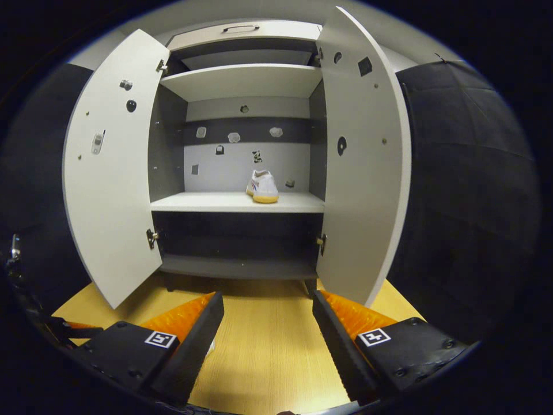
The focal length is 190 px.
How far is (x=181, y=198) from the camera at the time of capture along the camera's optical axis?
0.506 metres

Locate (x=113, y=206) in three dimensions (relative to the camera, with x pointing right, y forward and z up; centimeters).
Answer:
(-32.4, 25.8, 0.5)

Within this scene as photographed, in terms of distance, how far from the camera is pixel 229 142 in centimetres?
64.9

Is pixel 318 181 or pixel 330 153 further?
pixel 318 181

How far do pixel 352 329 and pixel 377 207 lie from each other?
186mm

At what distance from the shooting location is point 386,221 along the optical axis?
197 millimetres

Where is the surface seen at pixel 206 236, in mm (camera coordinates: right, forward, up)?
(-275, 681, -130)

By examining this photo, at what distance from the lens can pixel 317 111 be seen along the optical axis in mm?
514

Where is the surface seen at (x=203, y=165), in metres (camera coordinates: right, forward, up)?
(-0.283, 0.664, 0.187)

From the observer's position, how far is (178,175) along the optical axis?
60.9 cm

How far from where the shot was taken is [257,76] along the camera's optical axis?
43.7 centimetres

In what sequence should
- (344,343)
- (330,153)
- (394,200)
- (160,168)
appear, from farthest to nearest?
(160,168), (330,153), (394,200), (344,343)

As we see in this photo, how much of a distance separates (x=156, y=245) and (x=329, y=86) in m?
0.655

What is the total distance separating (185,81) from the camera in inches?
15.48

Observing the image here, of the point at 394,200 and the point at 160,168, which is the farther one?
the point at 160,168

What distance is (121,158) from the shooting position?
0.893ft

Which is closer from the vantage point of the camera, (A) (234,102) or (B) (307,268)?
(B) (307,268)

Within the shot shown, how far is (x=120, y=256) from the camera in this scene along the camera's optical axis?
27.1 cm

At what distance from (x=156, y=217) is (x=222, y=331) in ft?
1.308

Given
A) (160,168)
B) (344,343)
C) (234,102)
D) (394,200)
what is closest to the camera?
(344,343)

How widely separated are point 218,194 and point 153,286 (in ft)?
1.470

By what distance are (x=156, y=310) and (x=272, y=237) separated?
516mm

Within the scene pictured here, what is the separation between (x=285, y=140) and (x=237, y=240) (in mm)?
466
